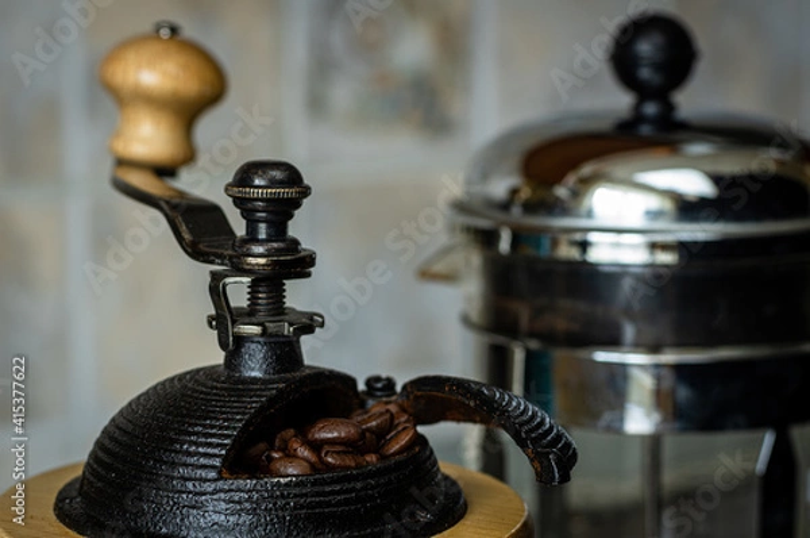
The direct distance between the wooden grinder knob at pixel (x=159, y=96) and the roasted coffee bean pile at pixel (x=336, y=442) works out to 13.6 centimetres.
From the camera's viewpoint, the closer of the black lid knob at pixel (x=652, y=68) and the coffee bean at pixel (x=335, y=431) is the coffee bean.
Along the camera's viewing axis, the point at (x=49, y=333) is 72.7 centimetres out.
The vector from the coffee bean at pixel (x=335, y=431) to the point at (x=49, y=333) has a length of 32.5 centimetres.
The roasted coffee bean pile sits 42.2 centimetres from the camera.
